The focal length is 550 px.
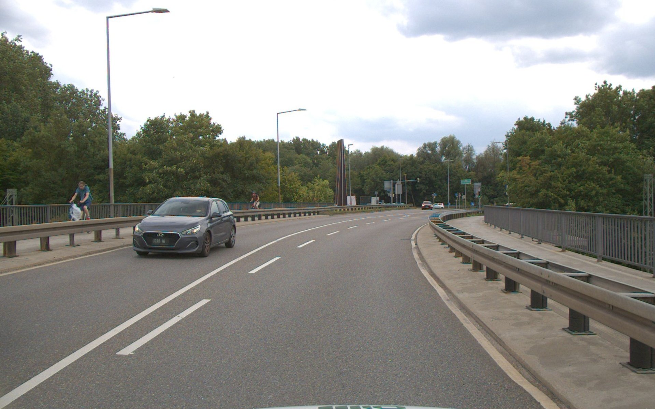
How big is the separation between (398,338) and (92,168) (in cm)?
5368

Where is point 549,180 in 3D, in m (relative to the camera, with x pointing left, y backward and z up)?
(-21.66, -55.02, 1.93)

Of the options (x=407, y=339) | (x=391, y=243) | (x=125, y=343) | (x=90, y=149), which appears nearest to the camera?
(x=125, y=343)

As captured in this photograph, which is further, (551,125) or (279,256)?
(551,125)

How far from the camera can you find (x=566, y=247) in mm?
14095

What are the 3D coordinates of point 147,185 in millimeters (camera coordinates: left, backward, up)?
(14712, -43660, 1172)

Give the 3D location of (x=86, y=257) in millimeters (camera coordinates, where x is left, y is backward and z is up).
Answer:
(5690, -12705, -1233)

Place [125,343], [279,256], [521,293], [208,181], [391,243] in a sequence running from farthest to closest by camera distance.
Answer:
[208,181]
[391,243]
[279,256]
[521,293]
[125,343]

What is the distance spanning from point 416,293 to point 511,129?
6762 cm

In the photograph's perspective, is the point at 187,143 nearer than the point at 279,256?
No

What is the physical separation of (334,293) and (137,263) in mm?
5126

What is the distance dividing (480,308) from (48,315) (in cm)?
557

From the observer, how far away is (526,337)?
19.3ft

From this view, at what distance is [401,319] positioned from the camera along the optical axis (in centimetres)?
726

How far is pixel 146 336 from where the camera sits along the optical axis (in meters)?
5.84

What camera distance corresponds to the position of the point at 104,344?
18.2ft

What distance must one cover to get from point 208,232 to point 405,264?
5.00m

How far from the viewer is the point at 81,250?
13671 mm

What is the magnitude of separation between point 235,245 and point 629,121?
69.3 metres

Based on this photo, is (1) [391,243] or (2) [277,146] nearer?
(1) [391,243]

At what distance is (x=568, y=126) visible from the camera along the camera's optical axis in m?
63.6

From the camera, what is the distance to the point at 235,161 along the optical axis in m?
47.2

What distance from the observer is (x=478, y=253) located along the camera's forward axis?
971 cm
